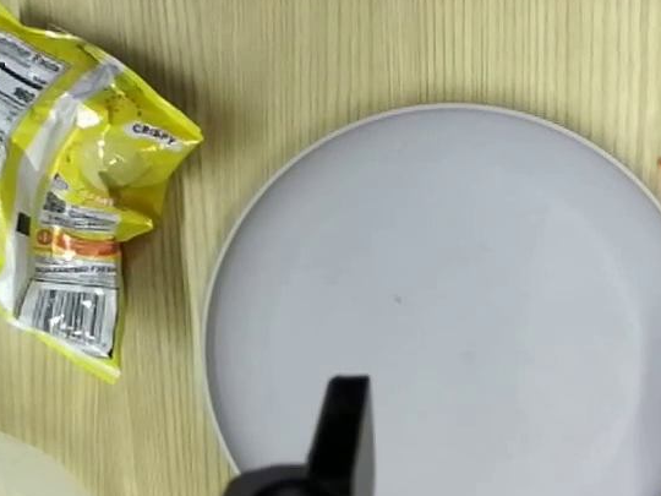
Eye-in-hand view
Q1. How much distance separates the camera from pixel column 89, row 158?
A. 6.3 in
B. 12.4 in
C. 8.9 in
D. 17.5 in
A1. D

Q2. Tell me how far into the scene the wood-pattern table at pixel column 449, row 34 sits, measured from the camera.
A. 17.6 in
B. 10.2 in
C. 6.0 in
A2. A

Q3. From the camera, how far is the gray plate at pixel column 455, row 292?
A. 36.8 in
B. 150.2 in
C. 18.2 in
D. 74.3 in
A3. C

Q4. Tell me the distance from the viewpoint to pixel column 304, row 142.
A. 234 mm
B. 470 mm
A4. B

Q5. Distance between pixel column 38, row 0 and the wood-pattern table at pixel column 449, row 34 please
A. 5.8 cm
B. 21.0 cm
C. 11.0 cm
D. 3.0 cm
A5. B

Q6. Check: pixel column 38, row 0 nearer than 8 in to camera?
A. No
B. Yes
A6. A

